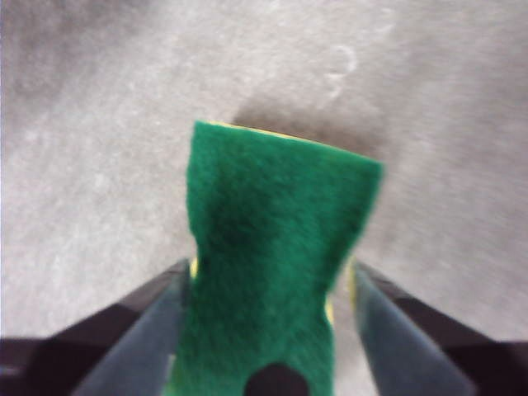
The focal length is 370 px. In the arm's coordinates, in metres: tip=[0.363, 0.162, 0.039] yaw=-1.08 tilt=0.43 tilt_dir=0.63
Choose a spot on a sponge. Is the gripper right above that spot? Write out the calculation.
Sponge: pixel (279, 204)
Where the gripper would land: (270, 268)
Error right in the image ≈ 0.004 m
Error up in the image ≈ 0.023 m
Image right, in the arm's axes = (cos(yaw), sin(yaw)) = (cos(-1.08), sin(-1.08)) = (0.471, -0.882)
Image up, in the arm's axes = (-sin(yaw), cos(yaw)) = (0.882, 0.471)
Move = error right * image right + error up * image up = 0.004 * (0.471, -0.882) + 0.023 * (0.882, 0.471) = (0.022, 0.007) m
New position = tip + move = (0.363, 0.162) + (0.022, 0.007) = (0.385, 0.169) m
Distance to move = sqrt(0.022^2 + 0.007^2) = 0.023 m
Lined up (within 0.02 m)? 0.023 >= 0.02, so no
